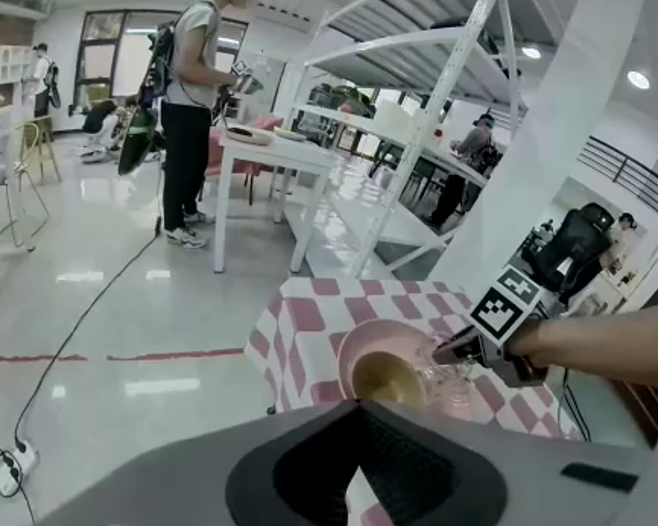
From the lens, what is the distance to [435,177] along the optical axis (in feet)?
13.363

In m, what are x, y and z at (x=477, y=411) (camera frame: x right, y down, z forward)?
(0.279, 0.278, 0.324)

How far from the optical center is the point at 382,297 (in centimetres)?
53.9

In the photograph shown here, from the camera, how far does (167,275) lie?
3.984 ft

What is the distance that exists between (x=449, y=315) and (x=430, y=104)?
2.235 feet

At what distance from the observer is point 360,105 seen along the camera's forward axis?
1.557 meters

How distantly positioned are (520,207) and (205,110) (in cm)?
169.5

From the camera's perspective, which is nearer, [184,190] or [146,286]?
[146,286]

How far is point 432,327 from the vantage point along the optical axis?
19.62 inches

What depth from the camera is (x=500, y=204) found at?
0.821 m

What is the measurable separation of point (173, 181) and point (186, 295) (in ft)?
2.289

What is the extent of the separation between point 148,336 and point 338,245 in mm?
1340

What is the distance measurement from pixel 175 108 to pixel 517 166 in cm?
173.5

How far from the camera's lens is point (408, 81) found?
1.325 metres

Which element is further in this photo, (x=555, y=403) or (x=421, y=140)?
(x=421, y=140)

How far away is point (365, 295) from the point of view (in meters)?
0.522

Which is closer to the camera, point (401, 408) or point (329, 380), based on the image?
point (401, 408)

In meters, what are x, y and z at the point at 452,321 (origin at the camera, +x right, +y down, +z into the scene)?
(0.328, 0.153, 0.543)

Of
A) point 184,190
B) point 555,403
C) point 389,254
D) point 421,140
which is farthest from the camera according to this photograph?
point 389,254

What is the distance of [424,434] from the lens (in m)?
0.060

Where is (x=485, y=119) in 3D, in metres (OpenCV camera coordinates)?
(1.690, -1.673, 2.037)

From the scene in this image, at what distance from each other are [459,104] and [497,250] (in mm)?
6603

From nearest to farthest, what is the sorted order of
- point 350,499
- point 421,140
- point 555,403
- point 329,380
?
1. point 350,499
2. point 329,380
3. point 555,403
4. point 421,140
